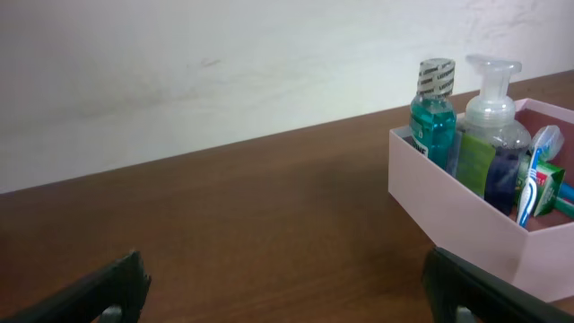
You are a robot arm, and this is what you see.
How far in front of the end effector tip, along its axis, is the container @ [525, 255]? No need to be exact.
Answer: Approximately 8 centimeters.
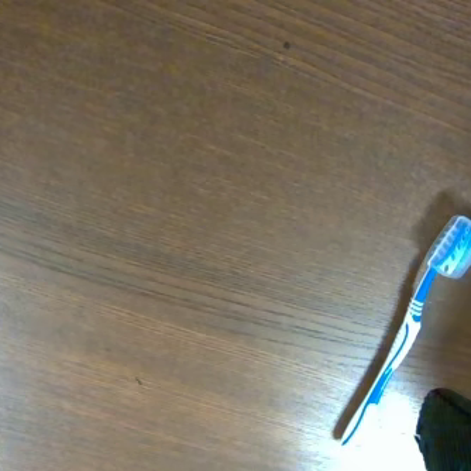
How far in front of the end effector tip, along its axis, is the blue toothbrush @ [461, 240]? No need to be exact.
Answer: Approximately 18 centimeters.
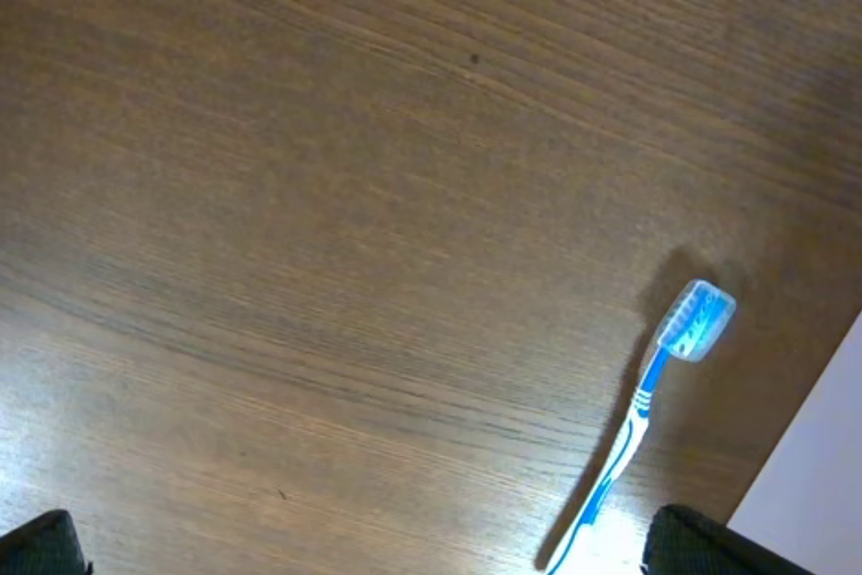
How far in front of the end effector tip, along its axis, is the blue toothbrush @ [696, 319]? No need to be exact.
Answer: Approximately 18 centimeters.
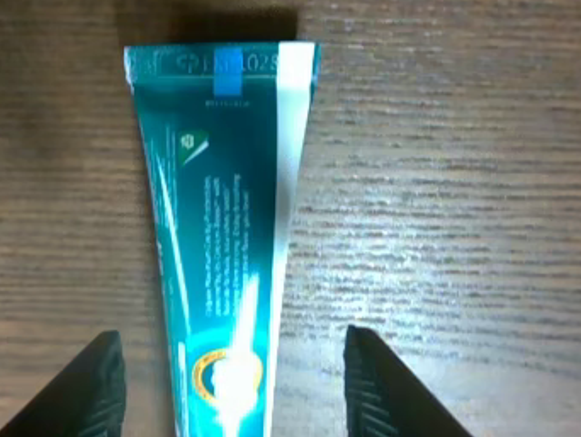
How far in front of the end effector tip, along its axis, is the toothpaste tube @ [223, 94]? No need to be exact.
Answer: Approximately 2 centimeters.
